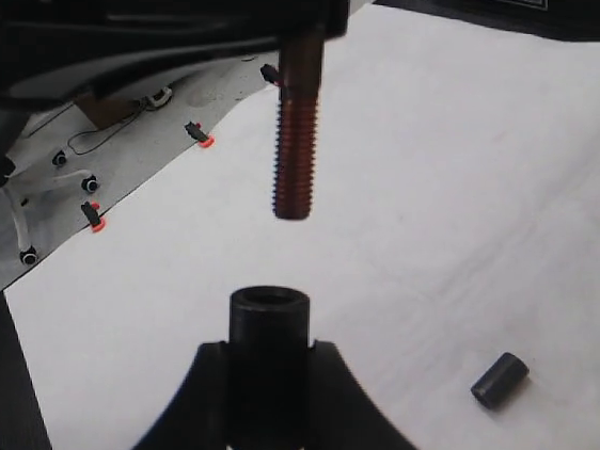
The copper bolt length? Tell me briefly.
I'd say 39 millimeters.

